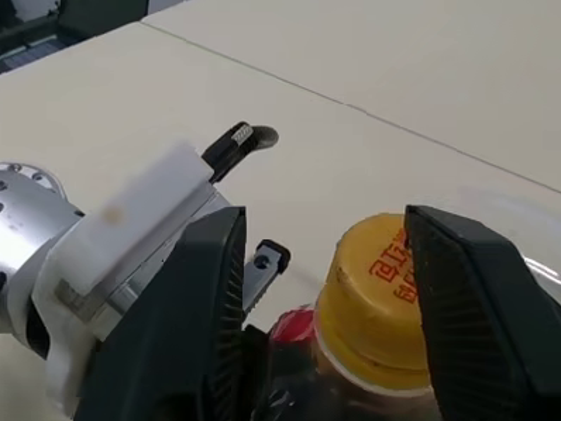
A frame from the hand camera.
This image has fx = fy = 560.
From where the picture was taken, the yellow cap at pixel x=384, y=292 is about 3.8 inches away.
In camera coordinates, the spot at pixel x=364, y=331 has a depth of 3.8 inches.
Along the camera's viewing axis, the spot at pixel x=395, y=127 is 16.5 inches out.
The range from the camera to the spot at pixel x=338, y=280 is 4.0 inches.
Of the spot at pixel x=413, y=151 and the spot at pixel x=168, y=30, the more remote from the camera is the spot at pixel x=168, y=30.
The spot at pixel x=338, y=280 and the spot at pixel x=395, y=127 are 13.2 inches apart.
